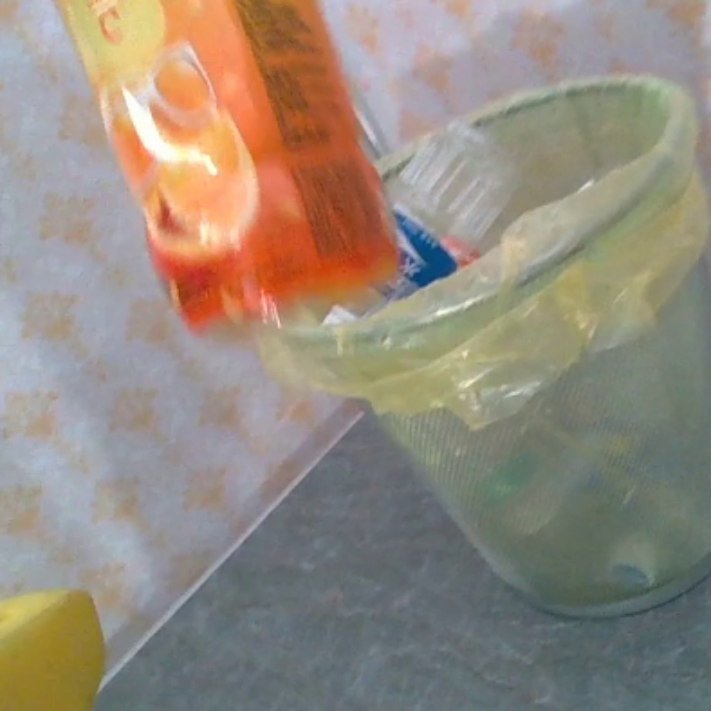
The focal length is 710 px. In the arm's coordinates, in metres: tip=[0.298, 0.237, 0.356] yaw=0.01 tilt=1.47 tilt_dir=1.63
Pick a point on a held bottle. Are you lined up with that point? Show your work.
Held bottle: pixel (226, 134)
Spot straight below the gripper: below the picture
Error right in the picture ≈ -0.031 m
Error up in the picture ≈ 0.107 m
Picture right, in the arm's axes = (cos(yaw), sin(yaw)) = (cos(0.01), sin(0.01)) = (1.000, 0.010)
Picture up, in the arm's axes = (-sin(yaw), cos(yaw)) = (-0.010, 1.000)
Move = error right * picture right + error up * picture up = -0.031 * (1.000, 0.010) + 0.107 * (-0.010, 1.000) = (-0.032, 0.107) m
Goal = tip + move = (0.298, 0.237) + (-0.032, 0.107) = (0.266, 0.344) m
Distance to move = sqrt((-0.032)^2 + 0.107^2) = 0.112 m
Lined up (within 0.02 m)? 0.112 >= 0.02, so no
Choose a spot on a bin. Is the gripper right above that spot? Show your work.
Bin: pixel (585, 423)
Spot straight below the gripper: below the picture
Error right in the picture ≈ 0.002 m
Error up in the picture ≈ 0.222 m
Picture right, in the arm's axes = (cos(yaw), sin(yaw)) = (cos(0.01), sin(0.01)) = (1.000, 0.010)
Picture up, in the arm's axes = (-sin(yaw), cos(yaw)) = (-0.010, 1.000)
Move = error right * picture right + error up * picture up = 0.002 * (1.000, 0.010) + 0.222 * (-0.010, 1.000) = (0.000, 0.222) m
Goal = tip + move = (0.298, 0.237) + (0.000, 0.222) = (0.298, 0.459) m
Distance to move = sqrt(0.000^2 + 0.222^2) = 0.222 m
Lined up (within 0.02 m)? 0.222 >= 0.02, so no
